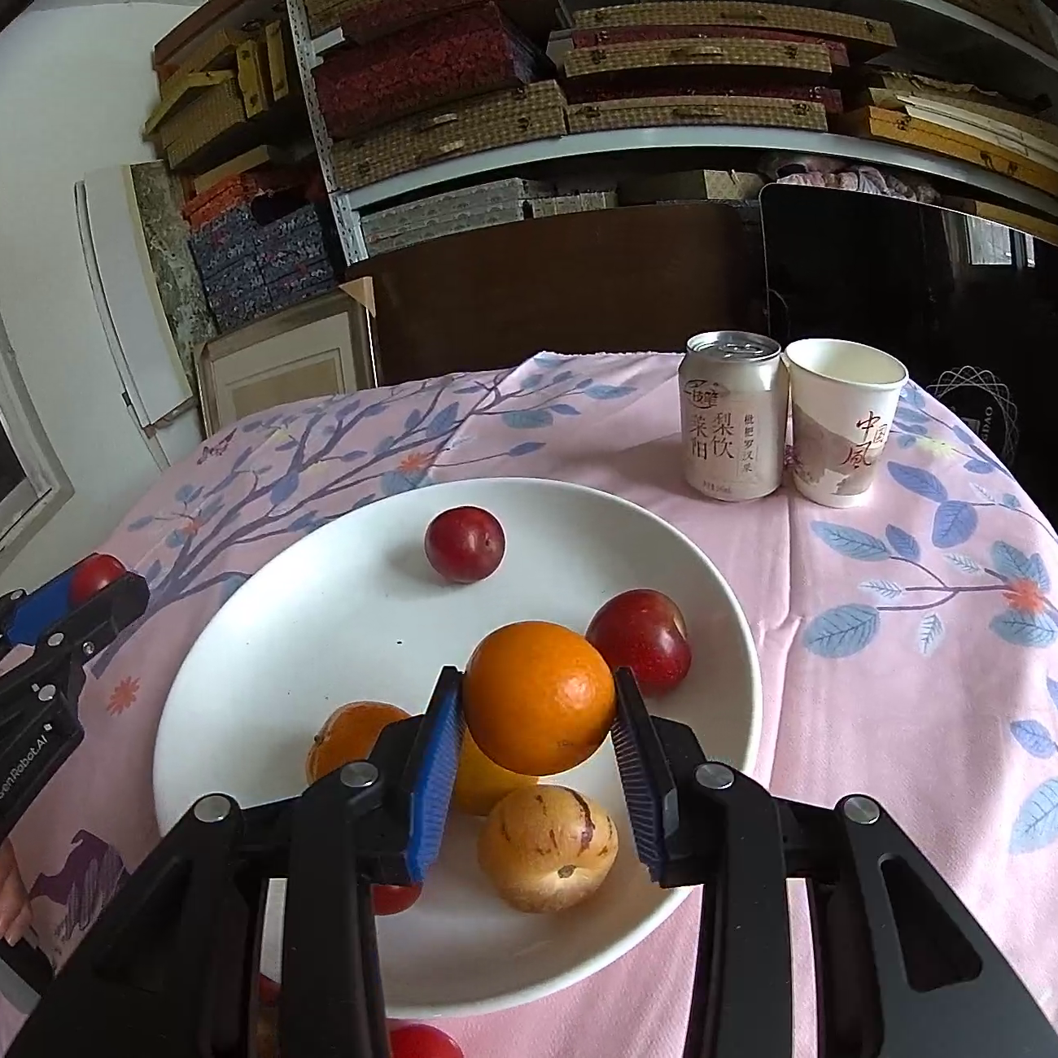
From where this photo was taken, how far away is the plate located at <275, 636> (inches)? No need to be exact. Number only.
10
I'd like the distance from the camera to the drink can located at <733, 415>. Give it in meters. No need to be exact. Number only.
0.25
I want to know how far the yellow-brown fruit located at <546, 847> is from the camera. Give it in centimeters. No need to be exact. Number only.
12
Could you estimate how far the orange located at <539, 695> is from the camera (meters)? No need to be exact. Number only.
0.10
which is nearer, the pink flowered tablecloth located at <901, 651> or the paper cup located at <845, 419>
pink flowered tablecloth
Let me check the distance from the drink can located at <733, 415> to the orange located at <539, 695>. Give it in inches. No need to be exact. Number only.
8
